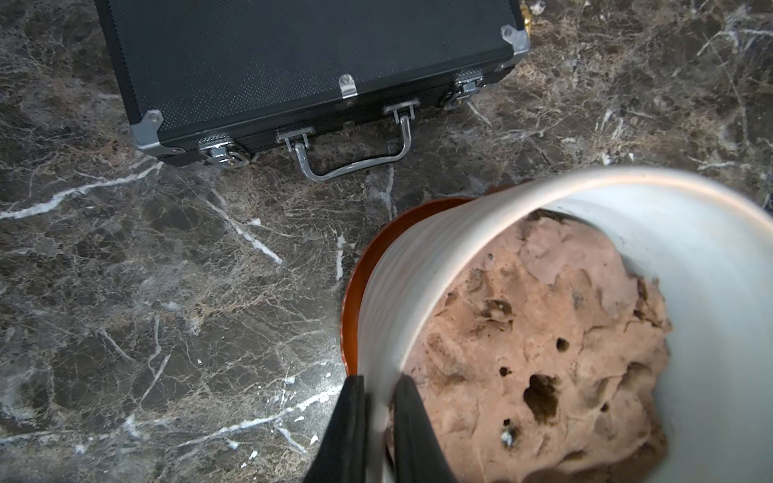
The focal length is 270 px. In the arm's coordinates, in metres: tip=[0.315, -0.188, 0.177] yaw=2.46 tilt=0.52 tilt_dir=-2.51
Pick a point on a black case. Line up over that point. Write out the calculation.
Black case: pixel (240, 76)
Going straight down, the gripper lands at: (380, 387)
Offset right in the image ≈ -0.084 m
Offset up in the image ≈ 0.159 m
Image right, in the arm's axes = (cos(yaw), sin(yaw)) = (cos(2.46), sin(2.46)) = (-0.777, 0.630)
Image up, in the arm's axes = (-sin(yaw), cos(yaw)) = (-0.630, -0.777)
Move = offset right × image right + offset up × image up = -0.084 × (-0.777, 0.630) + 0.159 × (-0.630, -0.777) = (-0.035, -0.176) m
Target = tip + move = (0.315, -0.188) + (-0.035, -0.176) = (0.280, -0.364) m
Distance to move = √((-0.035)² + (-0.176)²) = 0.179 m
Lined up before moving (within 0.02 m)? 0.179 ≥ 0.02, so no
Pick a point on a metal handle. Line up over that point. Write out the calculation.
Metal handle: pixel (366, 163)
Going straight down, the gripper lands at: (380, 387)
Offset right in the image ≈ 0.009 m (as if seen from straight overhead; perspective puts the point's pixel left of the landing spot)
Offset up in the image ≈ 0.117 m
Image right, in the arm's axes = (cos(yaw), sin(yaw)) = (cos(2.46), sin(2.46)) = (-0.777, 0.630)
Image up, in the arm's axes = (-sin(yaw), cos(yaw)) = (-0.630, -0.777)
Move = offset right × image right + offset up × image up = 0.009 × (-0.777, 0.630) + 0.117 × (-0.630, -0.777) = (-0.081, -0.085) m
Target = tip + move = (0.315, -0.188) + (-0.081, -0.085) = (0.234, -0.273) m
Distance to move = √((-0.081)² + (-0.085)²) = 0.117 m
Lined up before moving (within 0.02 m)? 0.117 ≥ 0.02, so no
